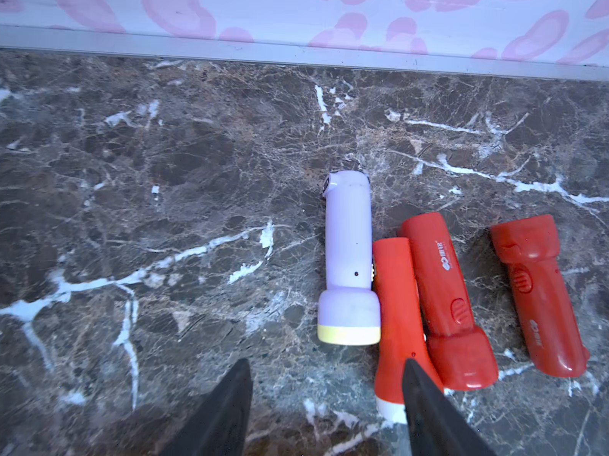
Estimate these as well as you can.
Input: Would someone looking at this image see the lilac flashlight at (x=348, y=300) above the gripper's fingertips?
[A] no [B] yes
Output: B
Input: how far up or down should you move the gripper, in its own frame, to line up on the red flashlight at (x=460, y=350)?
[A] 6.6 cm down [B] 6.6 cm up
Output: A
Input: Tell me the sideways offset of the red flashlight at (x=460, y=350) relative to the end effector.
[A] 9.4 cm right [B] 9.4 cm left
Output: A
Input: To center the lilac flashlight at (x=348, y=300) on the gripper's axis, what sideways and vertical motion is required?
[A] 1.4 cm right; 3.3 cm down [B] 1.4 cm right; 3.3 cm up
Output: A
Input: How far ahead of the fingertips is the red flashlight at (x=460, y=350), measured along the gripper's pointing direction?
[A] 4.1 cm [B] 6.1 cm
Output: B
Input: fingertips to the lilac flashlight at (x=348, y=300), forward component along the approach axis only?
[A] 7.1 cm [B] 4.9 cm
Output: A
